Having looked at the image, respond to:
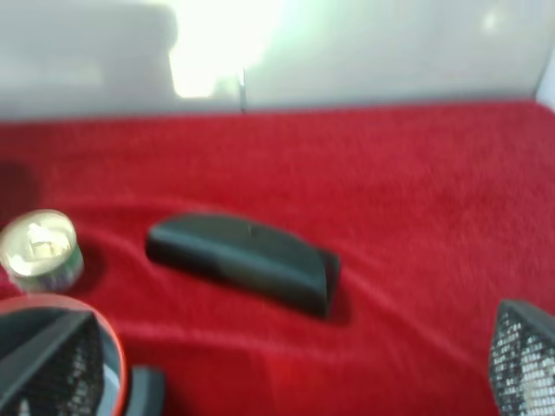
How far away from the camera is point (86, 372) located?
3.93 inches

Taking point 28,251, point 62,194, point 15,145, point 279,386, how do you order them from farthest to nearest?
point 15,145, point 62,194, point 28,251, point 279,386

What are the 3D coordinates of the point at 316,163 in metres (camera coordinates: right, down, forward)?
(0.042, -0.053, 0.609)

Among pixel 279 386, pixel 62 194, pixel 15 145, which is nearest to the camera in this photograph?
pixel 279 386

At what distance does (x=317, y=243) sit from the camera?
52.3 cm

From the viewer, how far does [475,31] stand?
670 millimetres

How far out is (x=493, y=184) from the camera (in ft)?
1.932

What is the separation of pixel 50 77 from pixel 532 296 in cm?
58.5

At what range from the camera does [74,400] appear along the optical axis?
0.311 feet

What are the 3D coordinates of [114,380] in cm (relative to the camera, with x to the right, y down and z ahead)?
(-12.7, 13.2, 40.9)

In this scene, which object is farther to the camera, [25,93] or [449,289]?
[25,93]

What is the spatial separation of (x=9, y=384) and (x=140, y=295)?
0.413 meters

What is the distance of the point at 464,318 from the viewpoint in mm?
466

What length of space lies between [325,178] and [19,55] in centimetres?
38.7

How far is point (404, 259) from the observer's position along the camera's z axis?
51.1 cm

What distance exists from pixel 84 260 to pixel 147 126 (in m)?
0.214

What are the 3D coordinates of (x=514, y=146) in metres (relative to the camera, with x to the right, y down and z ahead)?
(0.281, -0.076, 0.637)

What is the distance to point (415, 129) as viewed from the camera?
657 millimetres

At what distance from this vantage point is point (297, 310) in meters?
0.468

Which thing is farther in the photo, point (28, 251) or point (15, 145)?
point (15, 145)

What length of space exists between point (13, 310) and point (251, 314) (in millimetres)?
186

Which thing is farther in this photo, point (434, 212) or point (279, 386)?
point (434, 212)

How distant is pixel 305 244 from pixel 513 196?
253 mm
